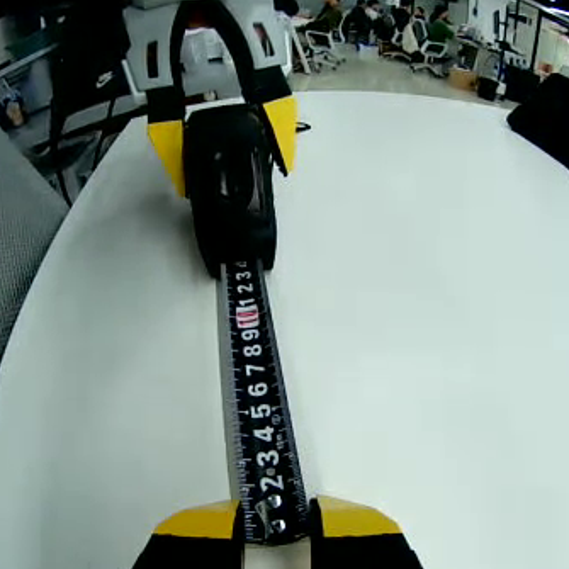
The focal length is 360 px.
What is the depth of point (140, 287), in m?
0.208
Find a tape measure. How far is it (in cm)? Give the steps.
Location: (259, 416)
Edges: (227, 408), (286, 398)
Size in pixels = sqrt((286 - 227)**2 + (408 - 398)**2) = 60 px
Actual size ~ 2.4 cm
Depth = focal length * actual size / size in pixels = 360 * 2.4 / 60 = 14.4 cm
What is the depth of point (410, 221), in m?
0.234
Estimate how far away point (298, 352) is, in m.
0.171
